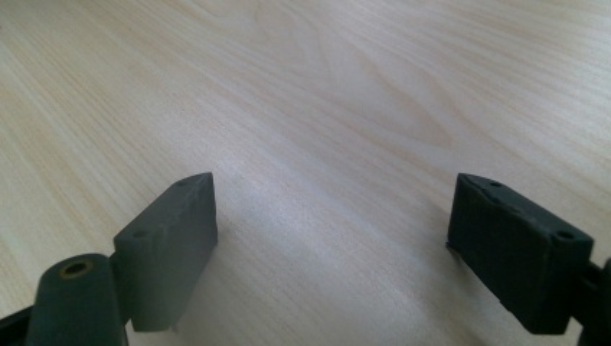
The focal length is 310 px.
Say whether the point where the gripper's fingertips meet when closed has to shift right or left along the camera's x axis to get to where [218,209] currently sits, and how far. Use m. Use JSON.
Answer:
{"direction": "left", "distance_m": 0.039}

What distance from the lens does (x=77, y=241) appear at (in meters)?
0.103

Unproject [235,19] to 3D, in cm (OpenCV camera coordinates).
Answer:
(-3.5, -7.8, 15.8)

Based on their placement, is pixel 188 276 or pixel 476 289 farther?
pixel 476 289

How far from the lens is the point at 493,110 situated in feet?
0.425

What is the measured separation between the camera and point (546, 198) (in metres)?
0.110

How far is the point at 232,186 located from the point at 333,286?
0.048 m

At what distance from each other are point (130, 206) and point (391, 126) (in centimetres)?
10.1

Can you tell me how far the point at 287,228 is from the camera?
0.343 feet

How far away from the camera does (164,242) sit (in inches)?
2.42

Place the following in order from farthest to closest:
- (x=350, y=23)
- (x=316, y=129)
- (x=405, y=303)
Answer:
(x=350, y=23)
(x=316, y=129)
(x=405, y=303)

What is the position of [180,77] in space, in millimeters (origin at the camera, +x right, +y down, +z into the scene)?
(-55, -42, 139)

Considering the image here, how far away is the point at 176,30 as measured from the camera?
15.4 cm

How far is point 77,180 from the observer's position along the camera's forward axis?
0.373 feet

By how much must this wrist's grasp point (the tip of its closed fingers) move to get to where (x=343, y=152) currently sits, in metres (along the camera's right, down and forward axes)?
(0.006, -0.014, 0.007)

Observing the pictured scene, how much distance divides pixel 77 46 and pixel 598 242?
0.227 metres

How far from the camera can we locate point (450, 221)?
0.315ft

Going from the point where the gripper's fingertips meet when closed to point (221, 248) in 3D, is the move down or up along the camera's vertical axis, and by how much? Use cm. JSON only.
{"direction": "down", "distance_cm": 1.8}

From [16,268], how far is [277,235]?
8.3 centimetres

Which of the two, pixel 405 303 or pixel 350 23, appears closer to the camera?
pixel 405 303

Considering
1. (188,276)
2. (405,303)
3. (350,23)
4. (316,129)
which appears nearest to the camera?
(188,276)

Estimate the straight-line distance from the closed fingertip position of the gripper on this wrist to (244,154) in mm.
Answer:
35

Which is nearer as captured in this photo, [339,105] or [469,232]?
[469,232]

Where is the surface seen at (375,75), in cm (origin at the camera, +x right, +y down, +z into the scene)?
(3.1, -4.3, 13.9)

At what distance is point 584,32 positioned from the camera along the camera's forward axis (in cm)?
15.4

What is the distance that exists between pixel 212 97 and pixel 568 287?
0.128 m
